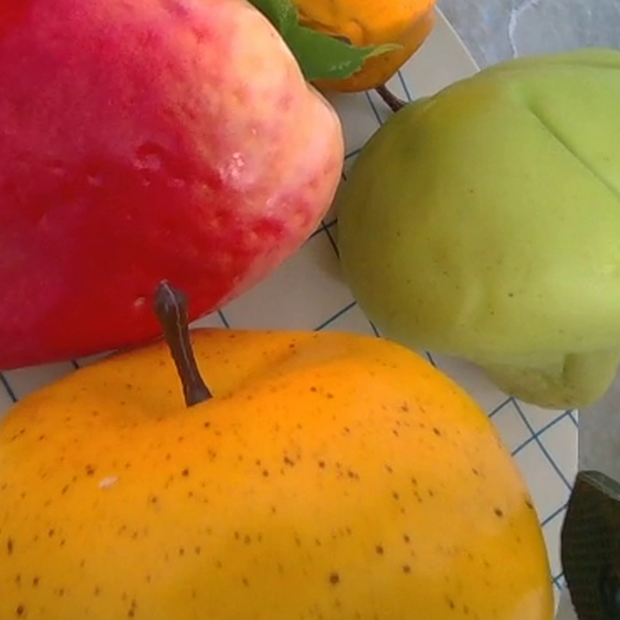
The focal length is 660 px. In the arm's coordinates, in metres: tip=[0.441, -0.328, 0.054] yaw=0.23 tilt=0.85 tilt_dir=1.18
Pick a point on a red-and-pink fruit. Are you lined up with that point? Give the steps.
Red-and-pink fruit: at (86, 147)
Spot straight below the gripper: (262, 510)
Gap right in the image ≈ -0.030 m
Gap up in the image ≈ 0.047 m
Image right, in the arm's axes = (cos(yaw), sin(yaw)) = (cos(0.23), sin(0.23)) = (0.974, 0.228)
Image up, in the arm's axes = (-sin(yaw), cos(yaw)) = (-0.228, 0.974)
Move = gap right × image right + gap up × image up = -0.030 × (0.974, 0.228) + 0.047 × (-0.228, 0.974) = (-0.040, 0.039) m
Goal = tip + move = (0.441, -0.328) + (-0.040, 0.039) = (0.401, -0.289) m
Length of the move = √((-0.040)² + 0.039²) = 0.056 m
Lined up (within 0.02 m)? 0.056 ≥ 0.02, so no
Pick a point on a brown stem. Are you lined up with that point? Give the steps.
Brown stem: at (183, 350)
Spot straight below the gripper: (262, 510)
Gap right in the image ≈ -0.018 m
Gap up in the image ≈ 0.022 m
Image right, in the arm's axes = (cos(yaw), sin(yaw)) = (cos(0.23), sin(0.23)) = (0.974, 0.228)
Image up, in the arm's axes = (-sin(yaw), cos(yaw)) = (-0.228, 0.974)
Move = gap right × image right + gap up × image up = -0.018 × (0.974, 0.228) + 0.022 × (-0.228, 0.974) = (-0.023, 0.017) m
Goal = tip + move = (0.441, -0.328) + (-0.023, 0.017) = (0.418, -0.311) m
Length of the move = √((-0.023)² + 0.017²) = 0.029 m
Lined up (within 0.02 m)? 0.029 ≥ 0.02, so no
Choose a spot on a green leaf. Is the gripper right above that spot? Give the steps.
Green leaf: at (326, 52)
Spot straight below the gripper: (262, 510)
Gap right in the image ≈ 0.010 m
Gap up in the image ≈ 0.072 m
Image right, in the arm's axes = (cos(yaw), sin(yaw)) = (cos(0.23), sin(0.23)) = (0.974, 0.228)
Image up, in the arm's axes = (-sin(yaw), cos(yaw)) = (-0.228, 0.974)
Move = gap right × image right + gap up × image up = 0.010 × (0.974, 0.228) + 0.072 × (-0.228, 0.974) = (-0.007, 0.072) m
Goal = tip + move = (0.441, -0.328) + (-0.007, 0.072) = (0.434, -0.256) m
Length of the move = √((-0.007)² + 0.072²) = 0.072 m
Lined up (within 0.02 m)? 0.072 ≥ 0.02, so no
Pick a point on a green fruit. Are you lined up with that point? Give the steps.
Green fruit: at (523, 212)
Spot straight below the gripper: (262, 510)
Gap right in the image ≈ 0.041 m
Gap up in the image ≈ 0.046 m
Image right, in the arm's axes = (cos(yaw), sin(yaw)) = (cos(0.23), sin(0.23)) = (0.974, 0.228)
Image up, in the arm's axes = (-sin(yaw), cos(yaw)) = (-0.228, 0.974)
Move = gap right × image right + gap up × image up = 0.041 × (0.974, 0.228) + 0.046 × (-0.228, 0.974) = (0.029, 0.054) m
Goal = tip + move = (0.441, -0.328) + (0.029, 0.054) = (0.470, -0.274) m
Length of the move = √(0.029² + 0.054²) = 0.061 m
Lined up (within 0.02 m)? 0.061 ≥ 0.02, so no
